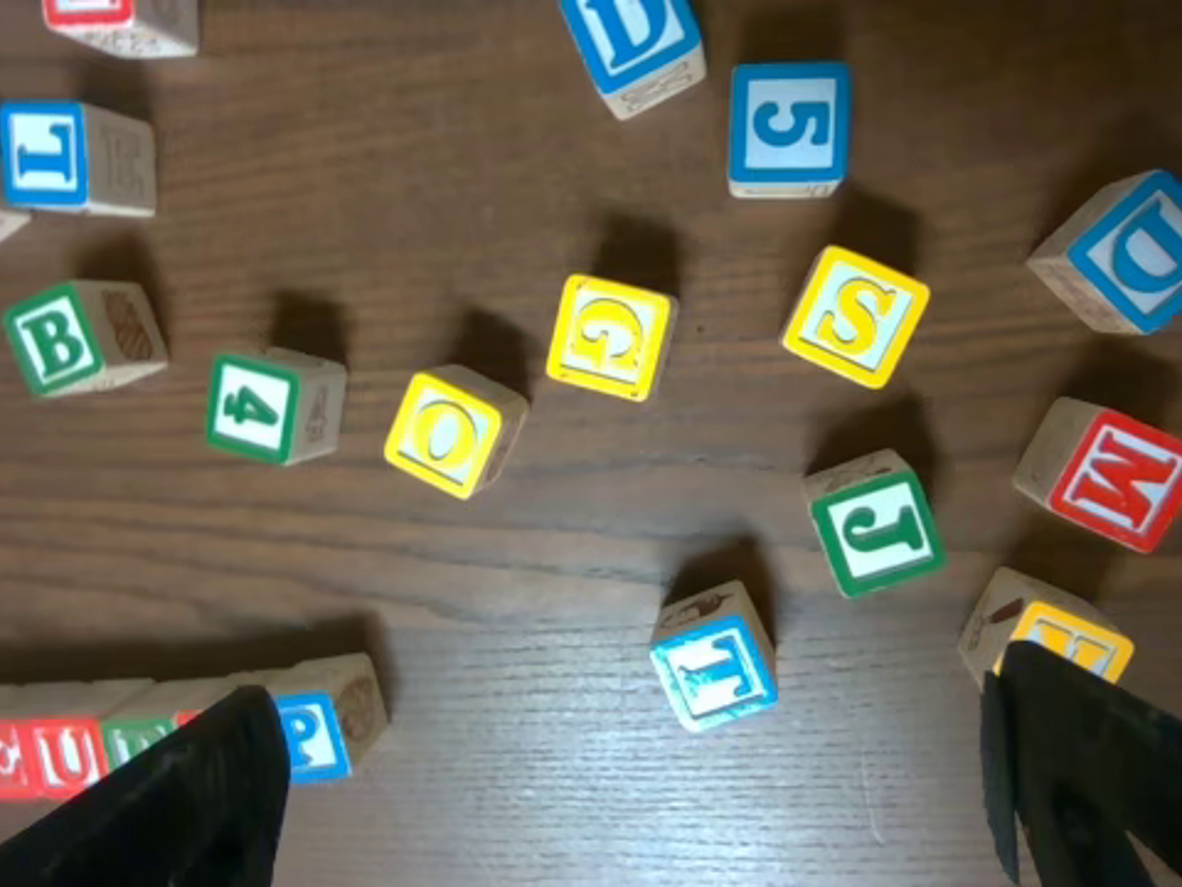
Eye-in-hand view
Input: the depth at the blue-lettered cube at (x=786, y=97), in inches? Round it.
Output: 8 inches
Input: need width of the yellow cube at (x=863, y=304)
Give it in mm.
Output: 30 millimetres
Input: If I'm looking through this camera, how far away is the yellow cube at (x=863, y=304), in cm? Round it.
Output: 21 centimetres
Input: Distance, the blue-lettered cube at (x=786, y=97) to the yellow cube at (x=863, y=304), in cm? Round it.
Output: 6 centimetres
